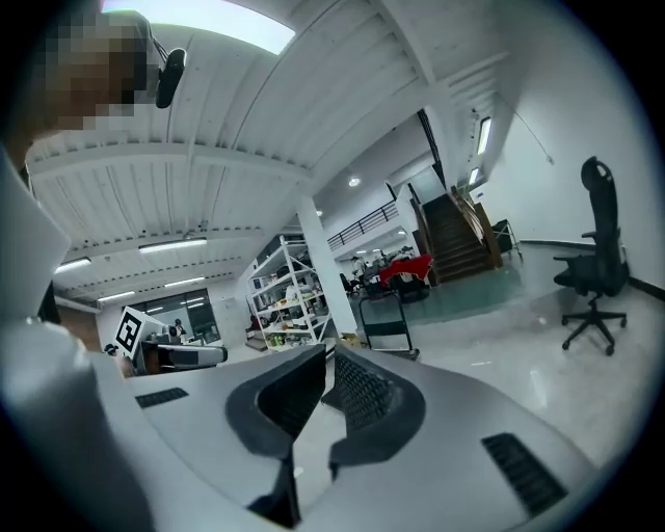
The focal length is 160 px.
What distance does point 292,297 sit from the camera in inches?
90.94

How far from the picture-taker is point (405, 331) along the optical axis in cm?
136.9

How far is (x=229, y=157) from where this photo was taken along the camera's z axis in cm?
131.6

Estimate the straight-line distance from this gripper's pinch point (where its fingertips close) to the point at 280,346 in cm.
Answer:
354.6

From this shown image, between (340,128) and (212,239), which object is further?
(212,239)

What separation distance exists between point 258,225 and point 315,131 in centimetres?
240.1

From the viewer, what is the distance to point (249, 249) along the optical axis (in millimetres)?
4259

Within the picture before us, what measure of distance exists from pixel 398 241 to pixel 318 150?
7599 millimetres

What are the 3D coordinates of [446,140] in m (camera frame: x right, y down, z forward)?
(2.001, -2.218, 1.869)

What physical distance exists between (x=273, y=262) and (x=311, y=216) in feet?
3.403

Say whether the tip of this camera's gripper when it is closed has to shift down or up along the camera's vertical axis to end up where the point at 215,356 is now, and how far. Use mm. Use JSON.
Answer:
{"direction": "down", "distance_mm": 72}

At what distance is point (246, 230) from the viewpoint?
10.656 ft

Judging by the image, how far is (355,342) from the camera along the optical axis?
1.906 metres

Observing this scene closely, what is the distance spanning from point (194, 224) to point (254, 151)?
1.828 metres

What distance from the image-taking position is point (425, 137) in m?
4.584

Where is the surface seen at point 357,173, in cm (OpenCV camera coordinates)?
(135.6, -465.4, 679.7)

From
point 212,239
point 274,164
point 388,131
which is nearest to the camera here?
point 388,131

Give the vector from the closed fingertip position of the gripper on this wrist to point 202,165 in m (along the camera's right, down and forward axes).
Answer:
(-1.503, -1.287, 1.243)

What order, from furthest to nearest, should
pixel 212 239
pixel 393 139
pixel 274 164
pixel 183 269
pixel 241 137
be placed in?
pixel 393 139, pixel 183 269, pixel 212 239, pixel 274 164, pixel 241 137

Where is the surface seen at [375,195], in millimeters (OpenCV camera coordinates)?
(2389, -3852, 7571)

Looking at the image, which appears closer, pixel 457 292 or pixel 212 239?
pixel 457 292

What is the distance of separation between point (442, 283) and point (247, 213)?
4237mm

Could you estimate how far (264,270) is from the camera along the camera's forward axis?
10.122 ft

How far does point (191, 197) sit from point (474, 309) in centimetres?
389.7

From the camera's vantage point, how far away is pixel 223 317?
5154 millimetres

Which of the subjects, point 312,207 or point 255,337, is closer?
point 312,207

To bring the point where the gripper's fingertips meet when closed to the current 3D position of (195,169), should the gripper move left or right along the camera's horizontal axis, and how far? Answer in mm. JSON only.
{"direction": "left", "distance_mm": 1597}
